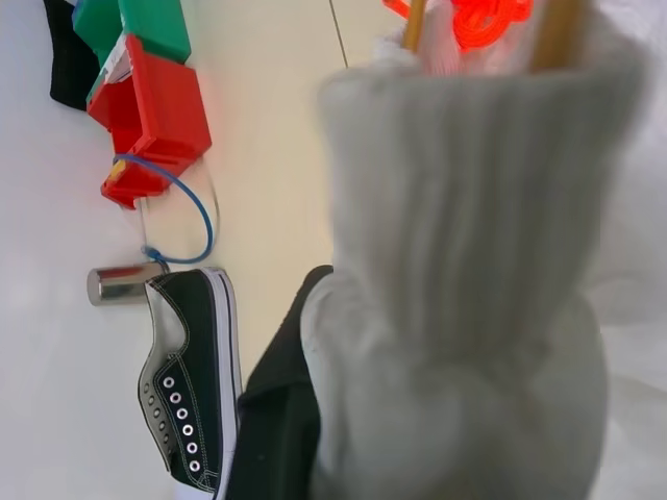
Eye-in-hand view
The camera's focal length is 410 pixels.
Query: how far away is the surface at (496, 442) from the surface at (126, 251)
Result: 57.1 cm
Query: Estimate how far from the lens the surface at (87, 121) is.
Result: 55.7 cm
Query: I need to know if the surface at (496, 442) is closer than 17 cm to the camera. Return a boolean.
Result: True
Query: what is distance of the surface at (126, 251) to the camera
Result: 55.3 cm
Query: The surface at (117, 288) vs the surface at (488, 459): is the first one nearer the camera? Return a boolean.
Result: False
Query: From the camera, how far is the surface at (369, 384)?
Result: 7.3 cm
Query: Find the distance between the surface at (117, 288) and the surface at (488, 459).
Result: 51.0 cm
